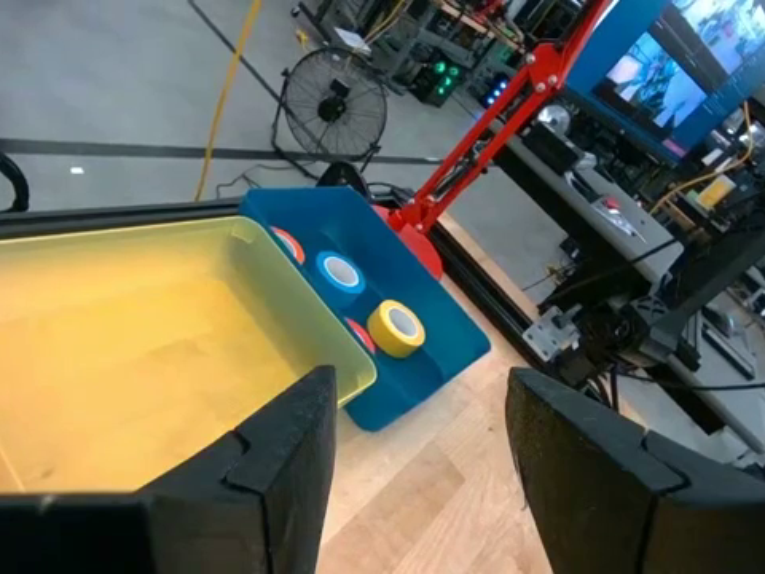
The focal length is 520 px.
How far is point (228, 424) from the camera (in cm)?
38.2
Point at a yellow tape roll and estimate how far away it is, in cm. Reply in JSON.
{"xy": [392, 324], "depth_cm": 54.3}
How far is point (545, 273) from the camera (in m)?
3.242
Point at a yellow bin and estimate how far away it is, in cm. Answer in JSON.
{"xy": [105, 342], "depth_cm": 36.7}
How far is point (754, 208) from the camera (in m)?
0.582
